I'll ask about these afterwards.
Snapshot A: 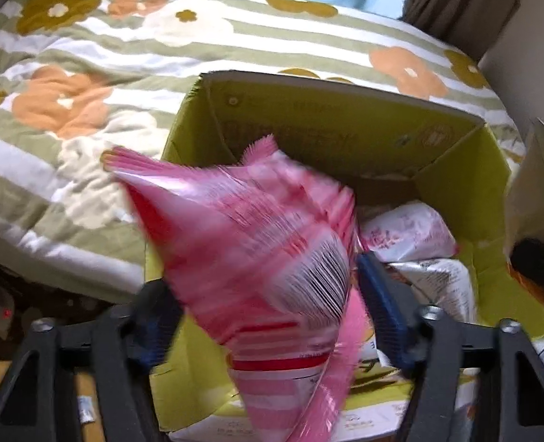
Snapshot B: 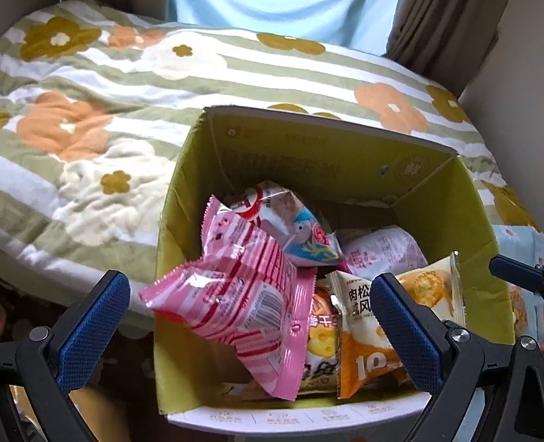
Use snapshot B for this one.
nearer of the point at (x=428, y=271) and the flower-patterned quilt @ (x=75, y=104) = the point at (x=428, y=271)
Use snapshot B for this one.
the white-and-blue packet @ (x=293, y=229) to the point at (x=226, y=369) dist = 15.9 cm
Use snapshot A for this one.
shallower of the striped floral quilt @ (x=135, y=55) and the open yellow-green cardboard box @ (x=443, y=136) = the open yellow-green cardboard box
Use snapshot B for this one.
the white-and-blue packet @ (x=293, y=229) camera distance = 27.8 cm
